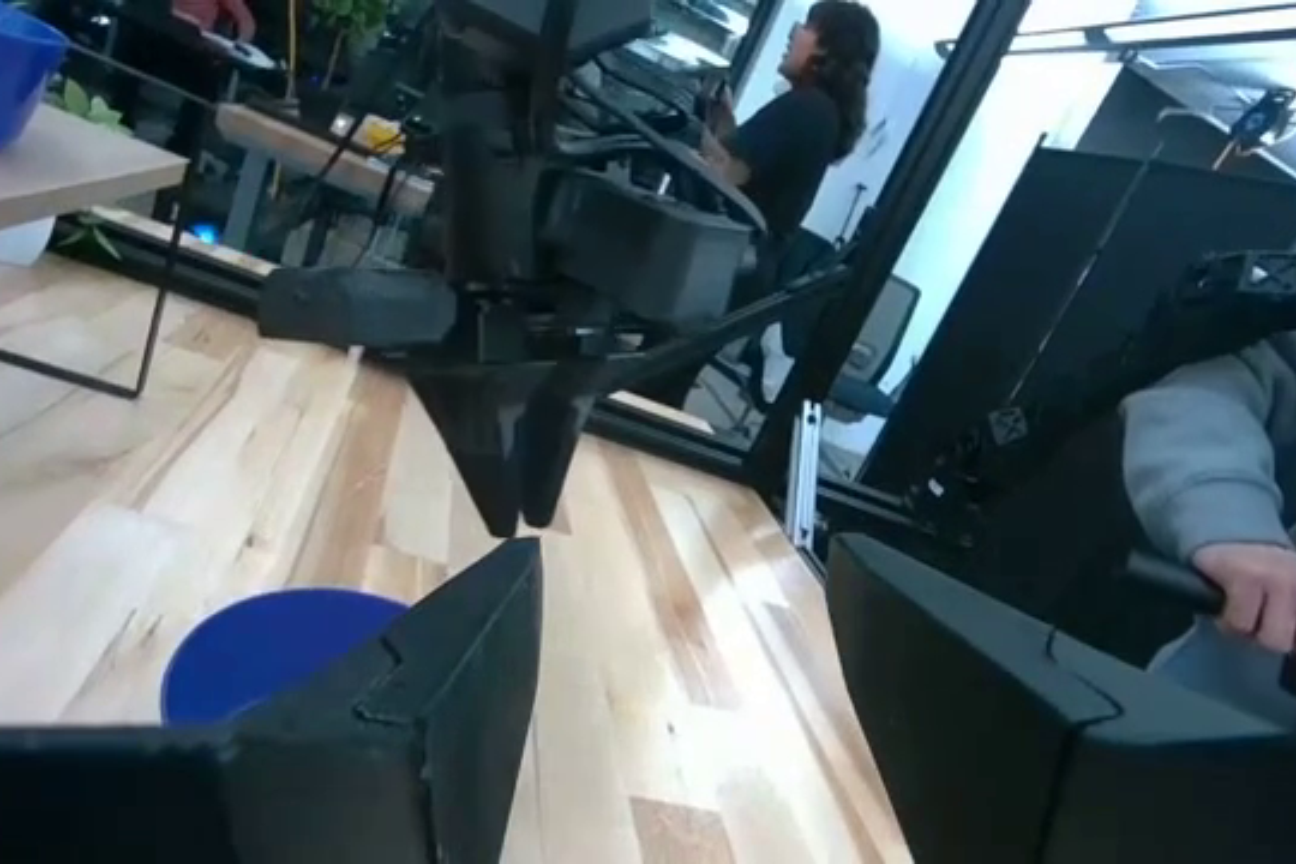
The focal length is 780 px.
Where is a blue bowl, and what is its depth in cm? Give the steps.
Location: (267, 644)
Edges: (162, 694), (367, 595)
Span in the image = √((367 − 162)² + (694 − 595)²) = 228 px
Real span ≈ 8.4 cm
Distance = focal length × real span ÷ span in the image = 780 × 8.4 ÷ 228 = 28.7 cm
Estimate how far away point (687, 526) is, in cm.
66.8
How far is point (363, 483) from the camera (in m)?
0.505
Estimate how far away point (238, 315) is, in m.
0.675
